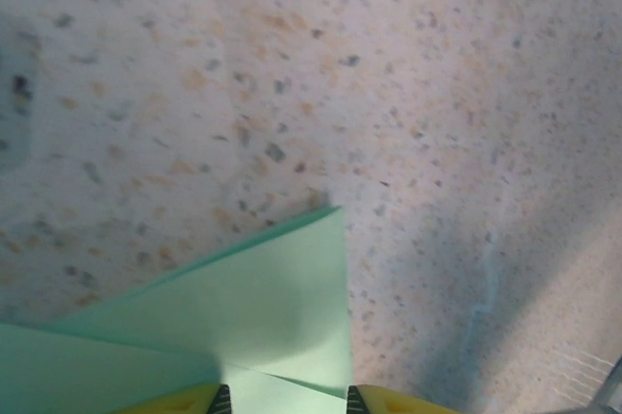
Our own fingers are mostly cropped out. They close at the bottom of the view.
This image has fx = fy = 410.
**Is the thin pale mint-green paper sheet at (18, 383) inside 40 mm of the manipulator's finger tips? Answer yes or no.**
No.

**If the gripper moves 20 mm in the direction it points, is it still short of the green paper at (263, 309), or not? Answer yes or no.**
No.

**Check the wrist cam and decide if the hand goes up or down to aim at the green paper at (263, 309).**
up

